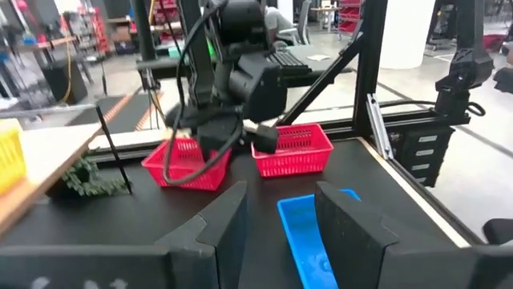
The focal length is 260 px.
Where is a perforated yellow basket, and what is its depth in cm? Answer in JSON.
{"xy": [13, 168], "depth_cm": 29.6}
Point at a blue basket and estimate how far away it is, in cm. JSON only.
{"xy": [296, 208], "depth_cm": 37.2}
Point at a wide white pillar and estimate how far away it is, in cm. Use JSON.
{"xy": [409, 12], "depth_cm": 351.9}
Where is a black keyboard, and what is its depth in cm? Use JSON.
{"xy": [294, 67], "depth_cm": 94.6}
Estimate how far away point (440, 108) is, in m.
0.67
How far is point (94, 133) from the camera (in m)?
0.42
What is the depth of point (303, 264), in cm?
34.4
